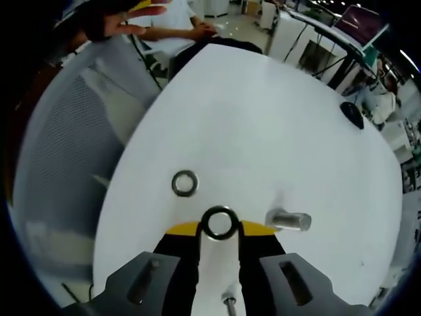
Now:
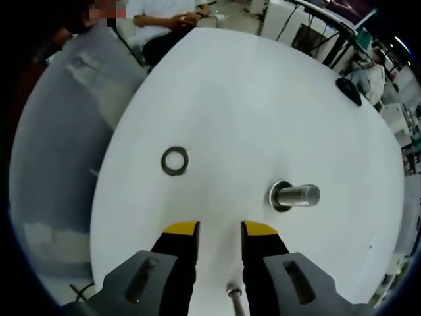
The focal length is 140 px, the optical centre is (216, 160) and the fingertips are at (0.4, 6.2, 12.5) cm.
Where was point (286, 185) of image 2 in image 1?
[284, 211]
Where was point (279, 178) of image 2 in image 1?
[278, 203]
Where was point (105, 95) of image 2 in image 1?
[118, 108]
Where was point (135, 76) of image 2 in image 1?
[149, 91]
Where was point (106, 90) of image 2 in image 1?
[119, 102]
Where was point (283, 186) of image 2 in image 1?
[281, 211]
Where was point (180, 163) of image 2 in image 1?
[189, 186]
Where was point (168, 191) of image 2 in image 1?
[176, 209]
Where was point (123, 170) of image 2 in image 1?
[133, 187]
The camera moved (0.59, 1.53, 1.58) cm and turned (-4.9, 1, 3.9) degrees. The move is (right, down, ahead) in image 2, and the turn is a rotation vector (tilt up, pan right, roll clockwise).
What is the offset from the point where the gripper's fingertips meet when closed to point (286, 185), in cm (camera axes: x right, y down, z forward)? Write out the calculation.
Match in image 1: (284, 211)
Lens distortion: too large to triangulate
Depth by eye ≈ 14.6 cm
Right of the camera ≈ 8.2 cm
Down from the camera ≈ 2.9 cm
Offset = (right, down, depth) - fingertips = (8.2, 2.9, 14.6) - (0.4, 6.2, 12.5) = (7.8, -3.3, 2.1) cm
Is that point where the fingertips would close? no
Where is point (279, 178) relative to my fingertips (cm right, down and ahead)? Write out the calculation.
Match in image 1: (278, 203)
Lens distortion: small
Without the rotation = (278, 203) rotated by (4.9, -1, -3.9) degrees = (276, 186)
Shift in y = 186 - 178 = 8 px, too small to triangulate
Depth by eye ≈ 15.5 cm
Right of the camera ≈ 7.6 cm
Down from the camera ≈ 2.1 cm
Offset = (right, down, depth) - fingertips = (7.6, 2.1, 15.5) - (0.4, 6.2, 12.5) = (7.2, -4.1, 3.0) cm
Is that point where the fingertips would close? no
